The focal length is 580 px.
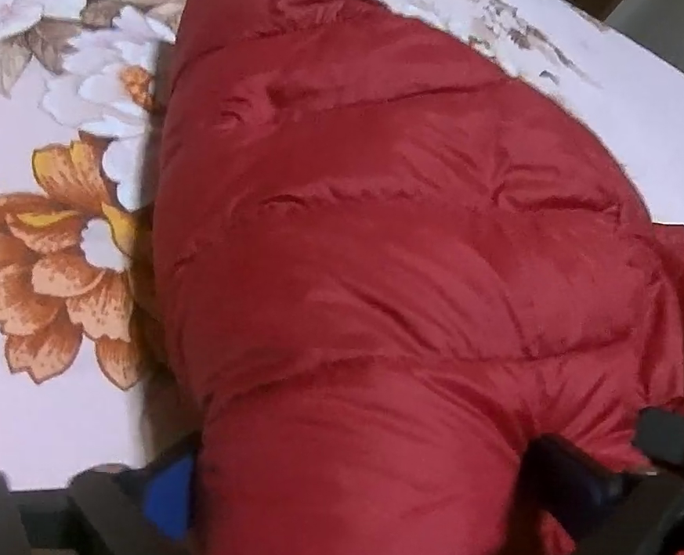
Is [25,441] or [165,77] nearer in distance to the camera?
[25,441]

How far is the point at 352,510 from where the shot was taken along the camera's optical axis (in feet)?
0.347

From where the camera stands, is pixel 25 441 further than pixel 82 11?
No

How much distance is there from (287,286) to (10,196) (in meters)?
0.122

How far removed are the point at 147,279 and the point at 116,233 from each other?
21 millimetres

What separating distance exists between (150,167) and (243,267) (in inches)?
4.04

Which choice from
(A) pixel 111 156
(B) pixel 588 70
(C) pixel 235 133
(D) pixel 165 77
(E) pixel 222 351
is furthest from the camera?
(B) pixel 588 70

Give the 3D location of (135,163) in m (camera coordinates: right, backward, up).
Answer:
(-0.080, -0.212, 0.044)

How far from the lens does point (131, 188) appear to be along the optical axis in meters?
0.206

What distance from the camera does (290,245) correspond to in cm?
13.4

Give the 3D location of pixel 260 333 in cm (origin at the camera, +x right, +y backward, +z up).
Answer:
(-1.8, -12.6, -1.2)

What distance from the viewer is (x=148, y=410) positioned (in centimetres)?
16.5

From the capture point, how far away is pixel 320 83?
16.9cm

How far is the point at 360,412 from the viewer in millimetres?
114

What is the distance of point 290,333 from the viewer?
0.124 meters

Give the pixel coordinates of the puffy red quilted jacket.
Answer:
[395,257]

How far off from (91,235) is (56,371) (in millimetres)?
52

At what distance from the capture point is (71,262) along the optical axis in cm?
17.9
